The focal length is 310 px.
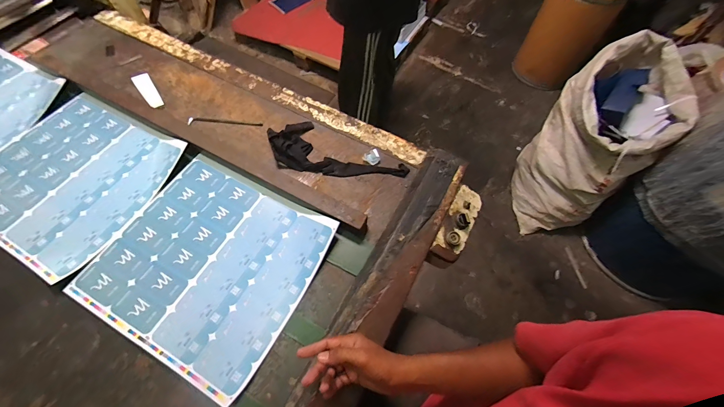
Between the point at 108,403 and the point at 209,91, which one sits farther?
the point at 209,91

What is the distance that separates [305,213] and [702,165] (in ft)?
4.03

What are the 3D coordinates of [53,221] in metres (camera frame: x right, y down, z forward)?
(-0.634, 0.036, 0.627)

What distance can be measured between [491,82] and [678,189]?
140.8cm

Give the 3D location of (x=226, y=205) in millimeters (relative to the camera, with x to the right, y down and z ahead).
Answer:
(-292, 5, 657)

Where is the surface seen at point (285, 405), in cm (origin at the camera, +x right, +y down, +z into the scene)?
(-12.2, 32.3, 48.8)

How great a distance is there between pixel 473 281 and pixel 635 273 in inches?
27.26

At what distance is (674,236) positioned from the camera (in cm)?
106.9

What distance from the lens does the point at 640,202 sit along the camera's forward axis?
1.14 m

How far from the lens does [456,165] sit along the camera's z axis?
705 mm

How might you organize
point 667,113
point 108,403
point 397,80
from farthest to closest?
point 397,80
point 667,113
point 108,403

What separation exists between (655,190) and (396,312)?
112.8 centimetres

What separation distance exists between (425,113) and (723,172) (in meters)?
1.24

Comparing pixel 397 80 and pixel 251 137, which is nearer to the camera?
pixel 251 137

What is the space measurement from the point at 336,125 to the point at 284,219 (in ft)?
0.93

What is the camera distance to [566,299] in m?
1.34

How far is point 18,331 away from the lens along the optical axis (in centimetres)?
53.4

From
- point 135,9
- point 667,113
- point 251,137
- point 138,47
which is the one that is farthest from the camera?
point 667,113

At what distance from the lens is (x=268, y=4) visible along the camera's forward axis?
216.3cm

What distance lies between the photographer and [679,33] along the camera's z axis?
168.3cm

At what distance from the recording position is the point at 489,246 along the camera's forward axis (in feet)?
4.61

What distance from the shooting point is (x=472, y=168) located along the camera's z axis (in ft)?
5.48

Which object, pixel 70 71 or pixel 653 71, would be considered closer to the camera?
pixel 70 71
